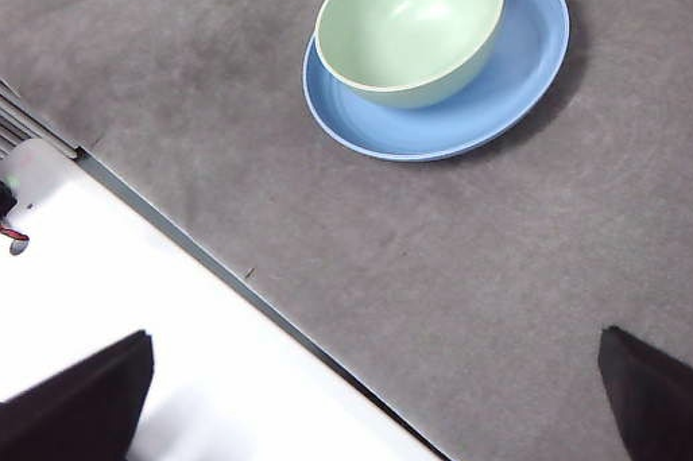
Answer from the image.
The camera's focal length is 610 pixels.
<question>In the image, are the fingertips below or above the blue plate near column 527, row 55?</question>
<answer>In the image, the fingertips are below the blue plate near column 527, row 55.</answer>
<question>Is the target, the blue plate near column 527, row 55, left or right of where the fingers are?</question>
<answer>The answer is right.</answer>
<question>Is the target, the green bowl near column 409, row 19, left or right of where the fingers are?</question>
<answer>The answer is right.</answer>
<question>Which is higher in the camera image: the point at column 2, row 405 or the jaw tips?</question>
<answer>In the camera image, the jaw tips appear higher than the point at column 2, row 405.</answer>
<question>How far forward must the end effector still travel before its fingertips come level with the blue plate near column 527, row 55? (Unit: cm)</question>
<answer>Roughly 34.0 centimetres ahead of the tips.</answer>
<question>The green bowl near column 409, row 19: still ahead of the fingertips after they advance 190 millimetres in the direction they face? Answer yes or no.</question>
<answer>Yes.</answer>
